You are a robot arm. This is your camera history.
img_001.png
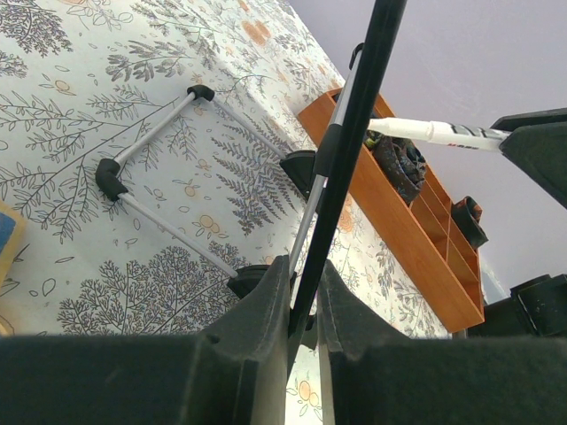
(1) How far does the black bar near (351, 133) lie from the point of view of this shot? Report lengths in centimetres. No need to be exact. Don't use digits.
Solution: nine centimetres
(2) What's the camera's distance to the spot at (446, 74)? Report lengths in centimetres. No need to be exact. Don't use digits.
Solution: seventy-one centimetres
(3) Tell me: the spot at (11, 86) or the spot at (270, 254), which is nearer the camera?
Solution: the spot at (11, 86)
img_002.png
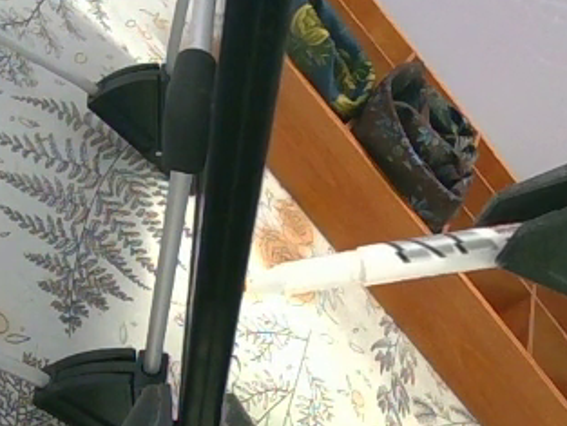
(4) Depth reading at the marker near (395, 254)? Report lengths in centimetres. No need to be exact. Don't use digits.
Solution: twenty centimetres
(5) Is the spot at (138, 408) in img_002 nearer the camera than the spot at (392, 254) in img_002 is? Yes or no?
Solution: yes
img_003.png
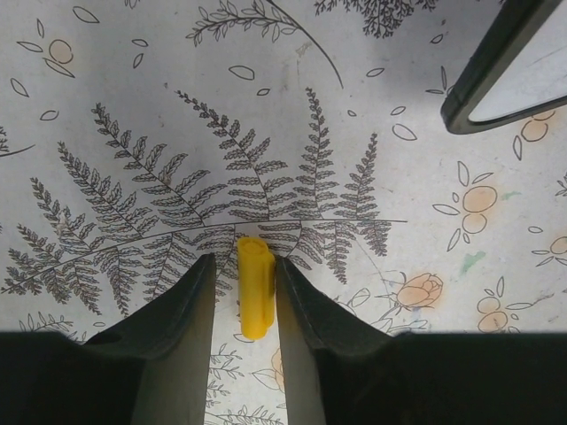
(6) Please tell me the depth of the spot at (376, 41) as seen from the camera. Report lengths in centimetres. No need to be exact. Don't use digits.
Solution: twelve centimetres
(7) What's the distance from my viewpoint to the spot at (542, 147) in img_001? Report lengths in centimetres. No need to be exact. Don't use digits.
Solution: seventeen centimetres
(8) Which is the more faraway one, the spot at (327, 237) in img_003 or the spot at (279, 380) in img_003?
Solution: the spot at (279, 380) in img_003
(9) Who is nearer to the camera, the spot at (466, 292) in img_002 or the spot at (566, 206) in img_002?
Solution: the spot at (566, 206) in img_002
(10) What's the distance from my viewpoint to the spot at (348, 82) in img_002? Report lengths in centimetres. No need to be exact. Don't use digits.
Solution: forty-nine centimetres
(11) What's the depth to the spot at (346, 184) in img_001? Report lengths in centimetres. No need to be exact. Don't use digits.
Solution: ten centimetres
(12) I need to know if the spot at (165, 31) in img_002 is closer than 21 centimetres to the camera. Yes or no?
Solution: no
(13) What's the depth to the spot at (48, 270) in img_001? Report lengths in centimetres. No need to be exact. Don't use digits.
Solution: nineteen centimetres
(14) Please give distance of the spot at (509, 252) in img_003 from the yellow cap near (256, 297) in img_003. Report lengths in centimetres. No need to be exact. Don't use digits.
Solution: ten centimetres
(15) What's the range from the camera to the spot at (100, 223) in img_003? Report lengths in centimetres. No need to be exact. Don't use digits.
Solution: fourteen centimetres
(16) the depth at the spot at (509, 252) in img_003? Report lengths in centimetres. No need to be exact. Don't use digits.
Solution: sixteen centimetres
